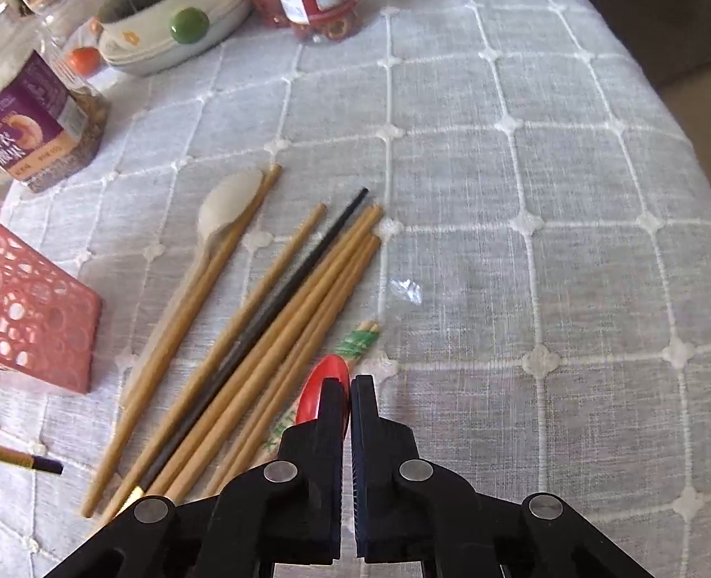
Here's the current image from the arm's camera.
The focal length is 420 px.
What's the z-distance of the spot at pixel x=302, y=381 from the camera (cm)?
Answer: 18.9 cm from the camera.
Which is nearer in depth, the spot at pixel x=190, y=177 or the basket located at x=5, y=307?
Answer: the basket located at x=5, y=307
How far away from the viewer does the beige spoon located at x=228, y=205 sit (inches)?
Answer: Roughly 9.1 in from the viewpoint.
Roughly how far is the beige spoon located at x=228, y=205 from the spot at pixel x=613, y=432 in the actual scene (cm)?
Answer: ~23.1 cm
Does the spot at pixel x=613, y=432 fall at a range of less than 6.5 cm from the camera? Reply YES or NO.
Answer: NO.
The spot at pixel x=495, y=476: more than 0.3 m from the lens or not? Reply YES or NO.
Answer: NO.
